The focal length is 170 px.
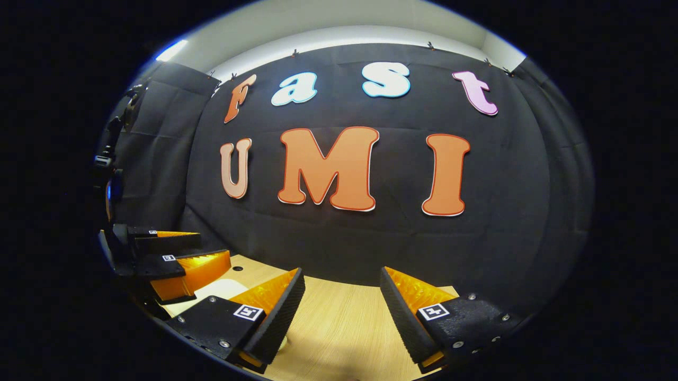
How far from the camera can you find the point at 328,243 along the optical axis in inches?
25.61

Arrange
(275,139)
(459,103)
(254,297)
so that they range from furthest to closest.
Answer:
(275,139) → (459,103) → (254,297)

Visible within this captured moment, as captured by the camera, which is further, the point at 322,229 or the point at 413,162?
the point at 322,229

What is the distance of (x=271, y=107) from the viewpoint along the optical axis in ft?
2.166

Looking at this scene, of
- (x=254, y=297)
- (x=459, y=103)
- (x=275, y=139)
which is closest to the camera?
(x=254, y=297)

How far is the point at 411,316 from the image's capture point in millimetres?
67

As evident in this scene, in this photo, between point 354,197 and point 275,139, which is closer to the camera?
point 354,197

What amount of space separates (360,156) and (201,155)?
3.535 feet

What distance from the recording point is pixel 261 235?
745 mm

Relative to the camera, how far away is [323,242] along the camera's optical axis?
65.5 centimetres

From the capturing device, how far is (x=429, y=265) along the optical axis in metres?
0.563

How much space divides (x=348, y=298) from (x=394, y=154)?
24.79 inches

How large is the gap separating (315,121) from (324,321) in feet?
2.652

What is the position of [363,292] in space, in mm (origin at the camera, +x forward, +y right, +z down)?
(596, 85, 450)

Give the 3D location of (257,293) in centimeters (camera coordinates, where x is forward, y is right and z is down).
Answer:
(9.3, -6.1, 7.9)

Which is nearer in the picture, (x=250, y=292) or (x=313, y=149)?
(x=250, y=292)

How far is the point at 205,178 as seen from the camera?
83.0cm

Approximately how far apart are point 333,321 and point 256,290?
48.8cm

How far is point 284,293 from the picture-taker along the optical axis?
0.098 m

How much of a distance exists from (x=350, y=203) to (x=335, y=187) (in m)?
0.086

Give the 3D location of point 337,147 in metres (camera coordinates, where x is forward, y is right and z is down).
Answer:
(0.586, -0.020, -0.194)

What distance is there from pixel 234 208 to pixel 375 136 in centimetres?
78.0

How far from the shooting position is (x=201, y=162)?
84.3cm
